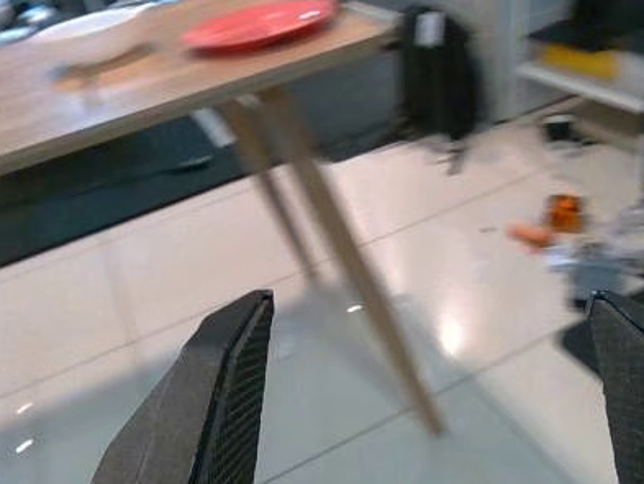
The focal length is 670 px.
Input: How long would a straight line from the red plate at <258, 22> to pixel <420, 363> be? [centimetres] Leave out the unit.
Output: 65.8
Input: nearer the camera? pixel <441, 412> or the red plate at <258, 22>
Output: red plate at <258, 22>
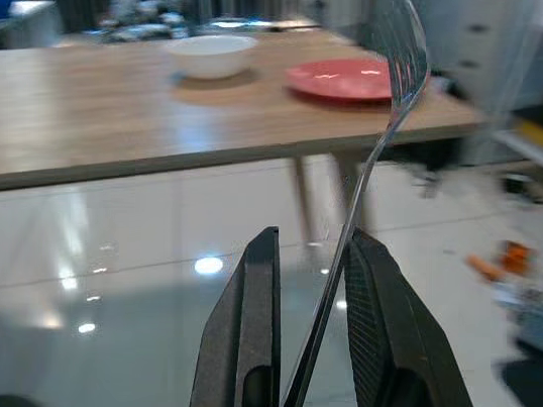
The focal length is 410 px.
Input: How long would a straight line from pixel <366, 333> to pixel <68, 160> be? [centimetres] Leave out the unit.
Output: 39.7
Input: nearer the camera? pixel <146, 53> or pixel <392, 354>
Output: pixel <392, 354>
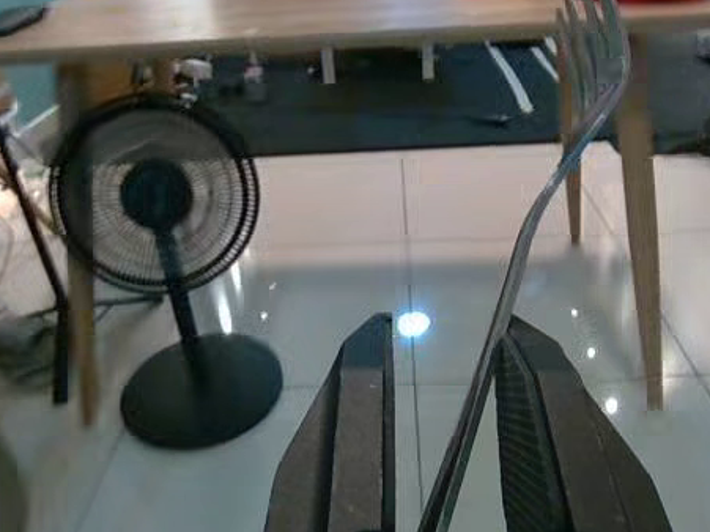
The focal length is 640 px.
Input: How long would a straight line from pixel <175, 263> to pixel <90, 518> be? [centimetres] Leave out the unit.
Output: 40.3
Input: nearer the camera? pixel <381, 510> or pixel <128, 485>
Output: pixel <381, 510>
